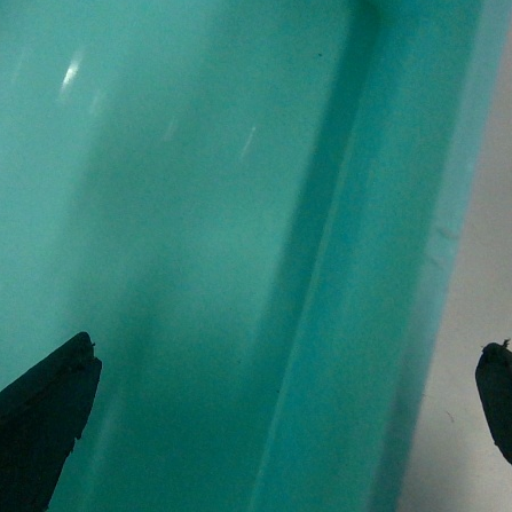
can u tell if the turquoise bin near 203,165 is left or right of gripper Left.
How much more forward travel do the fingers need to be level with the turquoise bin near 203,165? About 8.4 cm.
